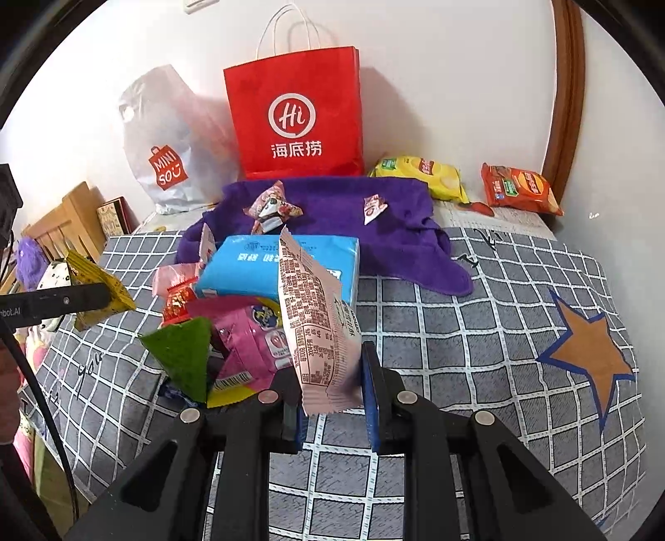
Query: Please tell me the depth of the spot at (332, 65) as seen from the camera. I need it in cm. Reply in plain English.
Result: The spot at (332, 65) appears at a camera distance of 28.8 cm.
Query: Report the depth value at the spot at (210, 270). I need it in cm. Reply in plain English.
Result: The distance from the camera to the spot at (210, 270) is 23.6 cm.
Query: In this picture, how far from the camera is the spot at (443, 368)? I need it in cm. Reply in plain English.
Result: The spot at (443, 368) has a depth from the camera of 20.7 cm.
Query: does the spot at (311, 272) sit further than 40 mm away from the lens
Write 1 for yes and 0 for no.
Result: 1
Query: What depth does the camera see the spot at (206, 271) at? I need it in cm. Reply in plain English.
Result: The spot at (206, 271) lies at roughly 23.6 cm from the camera.
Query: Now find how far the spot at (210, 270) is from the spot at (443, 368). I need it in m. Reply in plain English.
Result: distance from the spot at (443, 368) to the spot at (210, 270) is roughly 0.240 m
